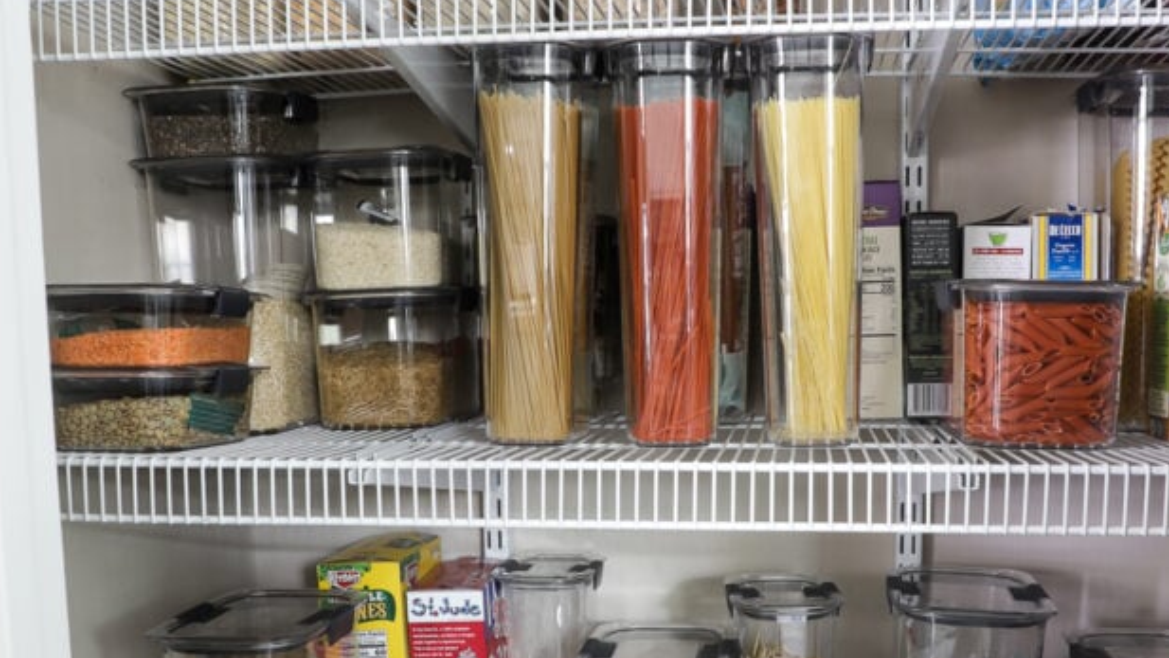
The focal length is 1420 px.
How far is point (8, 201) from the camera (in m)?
0.745
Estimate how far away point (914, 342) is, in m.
1.113
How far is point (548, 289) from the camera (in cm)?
103.2
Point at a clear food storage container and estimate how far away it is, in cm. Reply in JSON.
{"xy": [811, 230], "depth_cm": 100.3}
